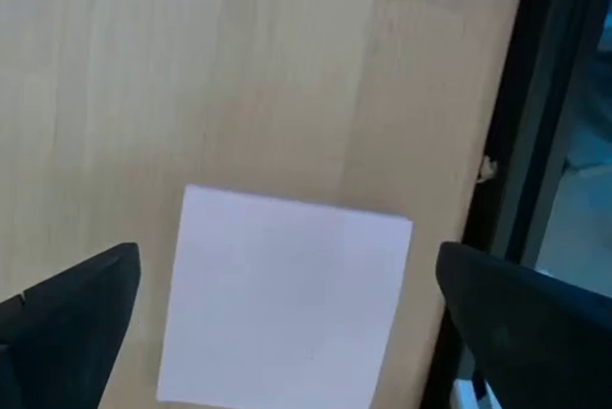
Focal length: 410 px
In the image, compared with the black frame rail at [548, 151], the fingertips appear lower.
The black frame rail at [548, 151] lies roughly 10.2 cm from the fingertips.
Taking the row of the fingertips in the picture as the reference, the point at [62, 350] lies below it.
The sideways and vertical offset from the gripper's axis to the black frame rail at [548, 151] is 9.2 cm right and 2.1 cm up.
